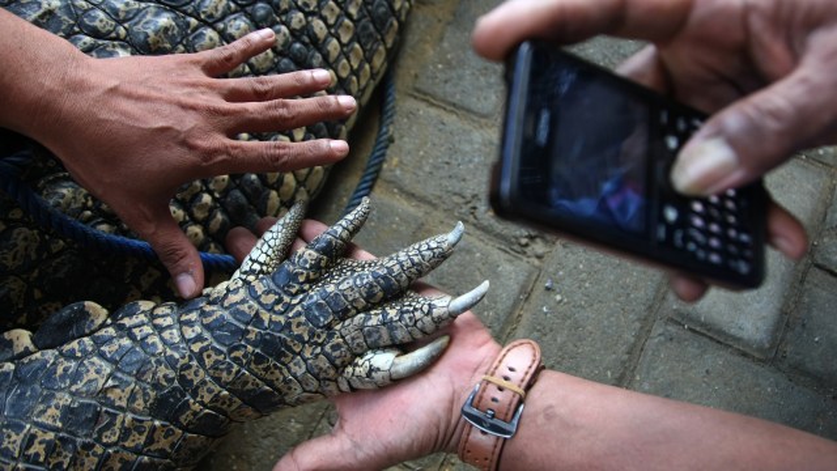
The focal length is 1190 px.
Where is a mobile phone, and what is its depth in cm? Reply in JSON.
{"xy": [616, 170], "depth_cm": 46.1}
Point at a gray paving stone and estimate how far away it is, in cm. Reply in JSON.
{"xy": [780, 280], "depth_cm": 70.1}
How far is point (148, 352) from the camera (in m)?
0.535
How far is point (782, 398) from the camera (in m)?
0.672
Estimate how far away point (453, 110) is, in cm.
74.6
